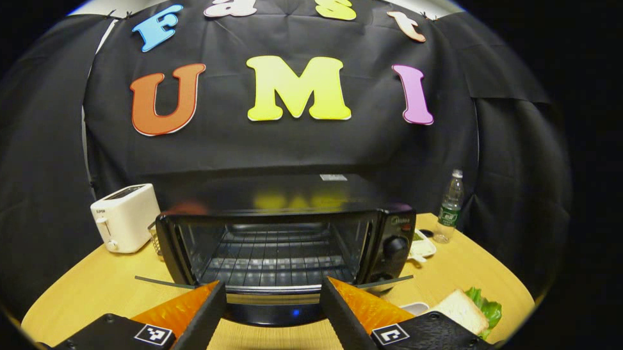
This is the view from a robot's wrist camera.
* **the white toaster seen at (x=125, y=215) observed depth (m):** 0.298
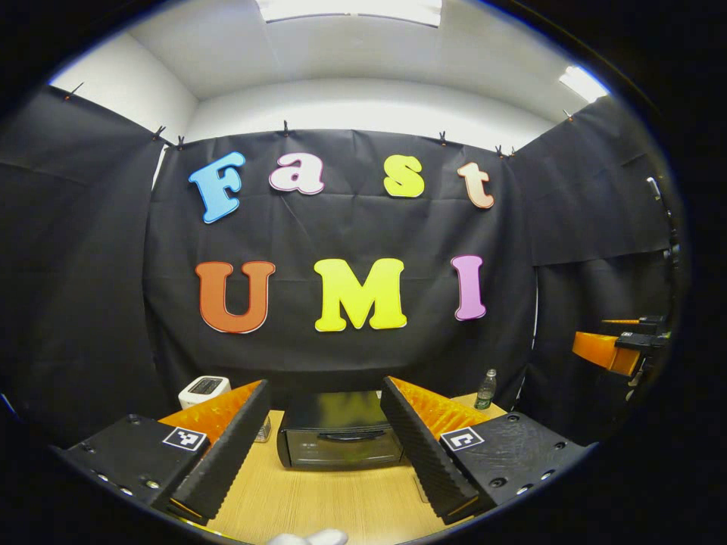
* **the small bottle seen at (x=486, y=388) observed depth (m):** 0.554
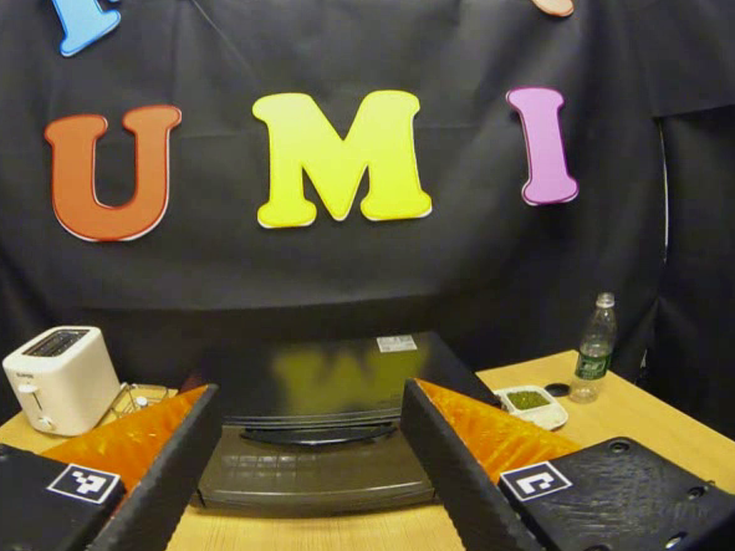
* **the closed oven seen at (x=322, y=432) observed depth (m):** 0.303
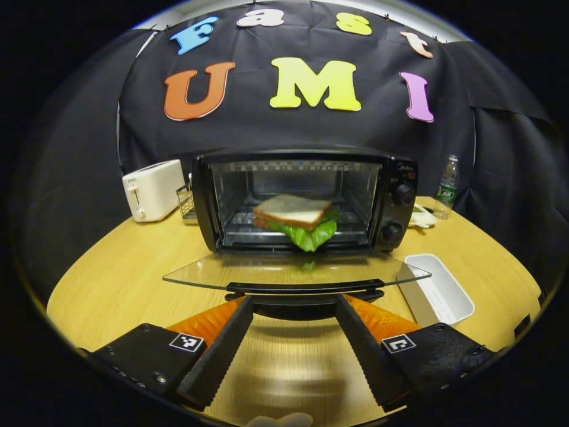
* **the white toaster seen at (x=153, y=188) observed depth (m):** 0.386
